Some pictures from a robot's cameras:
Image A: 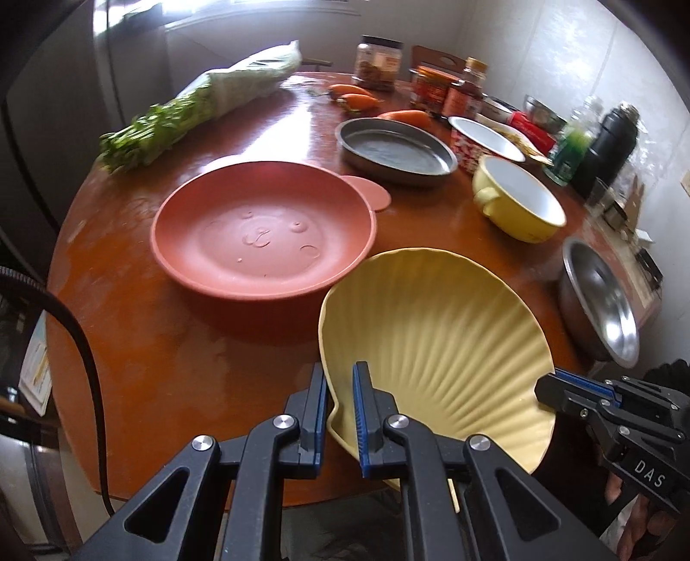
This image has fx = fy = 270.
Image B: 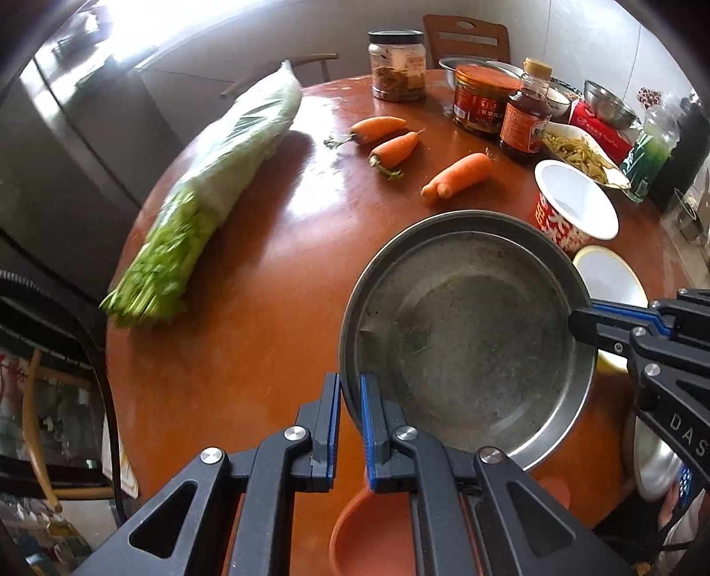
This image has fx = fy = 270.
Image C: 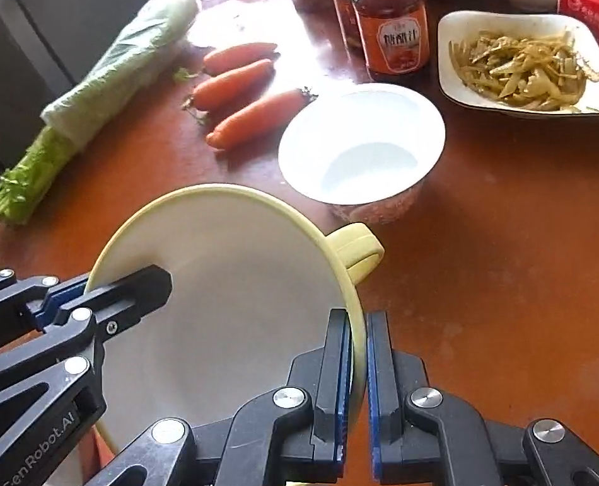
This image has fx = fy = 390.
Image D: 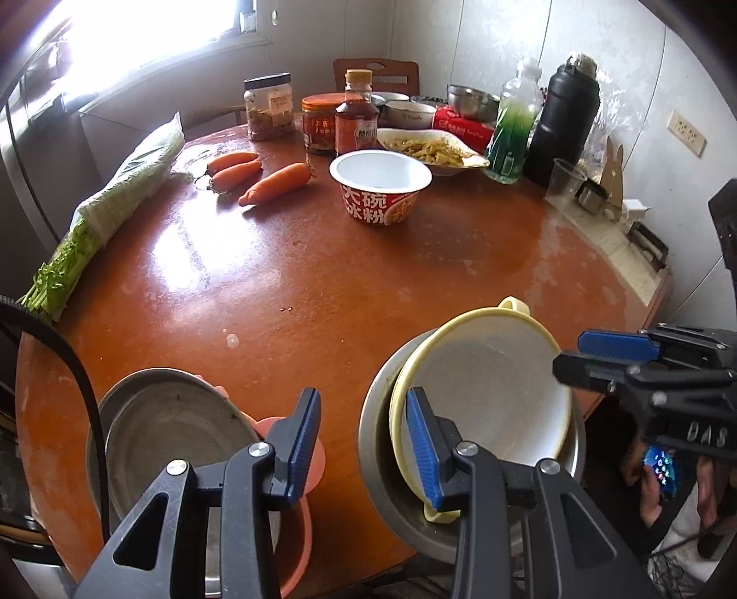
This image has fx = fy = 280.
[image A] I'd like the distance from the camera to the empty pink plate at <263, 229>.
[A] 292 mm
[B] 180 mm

[B] 180 mm

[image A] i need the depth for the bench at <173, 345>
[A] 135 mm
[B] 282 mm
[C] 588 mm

[A] 135 mm

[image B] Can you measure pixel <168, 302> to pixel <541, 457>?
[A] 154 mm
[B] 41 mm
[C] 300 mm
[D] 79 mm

[C] 300 mm

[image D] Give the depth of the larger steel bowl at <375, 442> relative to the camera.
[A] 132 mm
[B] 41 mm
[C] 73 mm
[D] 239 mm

[A] 132 mm

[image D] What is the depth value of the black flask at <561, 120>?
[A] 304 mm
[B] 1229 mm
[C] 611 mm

[A] 304 mm

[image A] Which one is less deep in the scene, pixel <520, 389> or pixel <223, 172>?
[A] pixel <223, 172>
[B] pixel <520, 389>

[B] pixel <520, 389>

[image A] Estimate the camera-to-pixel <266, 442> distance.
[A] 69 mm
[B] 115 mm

[A] 69 mm

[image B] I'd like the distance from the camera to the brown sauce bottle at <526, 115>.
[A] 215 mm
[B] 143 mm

[A] 215 mm

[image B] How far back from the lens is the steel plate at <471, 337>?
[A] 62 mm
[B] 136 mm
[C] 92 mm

[B] 136 mm

